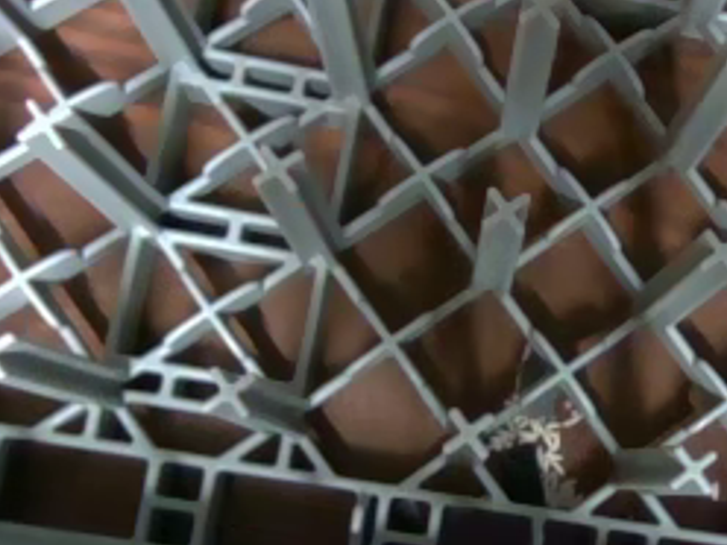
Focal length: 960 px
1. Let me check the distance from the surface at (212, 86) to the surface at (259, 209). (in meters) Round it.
Roughly 0.04 meters in a straight line.
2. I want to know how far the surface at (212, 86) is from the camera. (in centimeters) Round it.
33 centimeters, roughly.
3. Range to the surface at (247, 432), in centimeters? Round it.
About 30 centimeters from the camera.
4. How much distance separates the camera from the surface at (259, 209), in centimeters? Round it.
About 32 centimeters from the camera.
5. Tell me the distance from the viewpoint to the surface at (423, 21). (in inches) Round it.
It's about 13 inches away.
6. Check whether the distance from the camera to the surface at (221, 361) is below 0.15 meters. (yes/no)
no
